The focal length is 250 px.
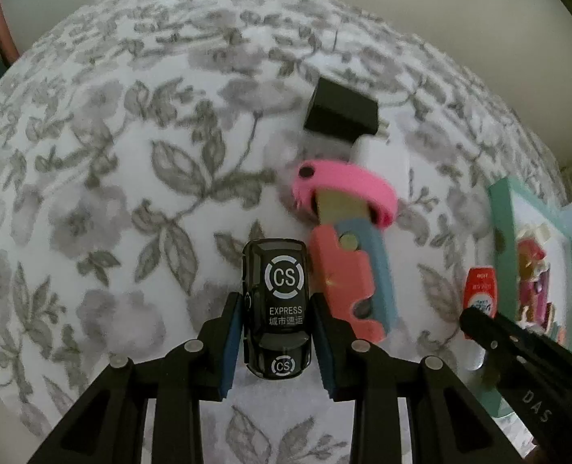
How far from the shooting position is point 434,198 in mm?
181

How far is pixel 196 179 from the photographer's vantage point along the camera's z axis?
0.503ft

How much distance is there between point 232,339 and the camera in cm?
8.7

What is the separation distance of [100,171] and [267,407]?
19.8 cm

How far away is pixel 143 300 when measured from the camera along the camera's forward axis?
12.6 centimetres

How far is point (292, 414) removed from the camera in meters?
0.120

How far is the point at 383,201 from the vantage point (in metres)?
0.119

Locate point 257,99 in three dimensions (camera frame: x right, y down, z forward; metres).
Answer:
(-0.022, -0.108, 0.181)

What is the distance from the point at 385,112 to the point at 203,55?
0.603 feet

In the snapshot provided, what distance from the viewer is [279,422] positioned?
11.8 centimetres

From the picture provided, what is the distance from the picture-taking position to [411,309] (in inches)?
5.92

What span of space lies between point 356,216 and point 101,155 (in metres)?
0.187

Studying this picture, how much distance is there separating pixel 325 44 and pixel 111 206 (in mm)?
270

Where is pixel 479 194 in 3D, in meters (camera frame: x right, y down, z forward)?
(0.196, -0.039, 0.194)

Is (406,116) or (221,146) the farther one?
(406,116)

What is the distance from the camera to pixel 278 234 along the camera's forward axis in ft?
0.496

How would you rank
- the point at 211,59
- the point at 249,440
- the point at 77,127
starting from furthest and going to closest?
the point at 211,59
the point at 77,127
the point at 249,440

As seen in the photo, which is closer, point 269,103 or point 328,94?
point 328,94

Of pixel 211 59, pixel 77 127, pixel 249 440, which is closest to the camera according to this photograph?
pixel 249 440

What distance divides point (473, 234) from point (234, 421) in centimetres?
23.7

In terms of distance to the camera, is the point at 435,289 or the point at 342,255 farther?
the point at 435,289

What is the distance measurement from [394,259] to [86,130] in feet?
0.887

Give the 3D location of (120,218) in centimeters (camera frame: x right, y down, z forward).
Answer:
(-10.9, -0.9, 13.7)
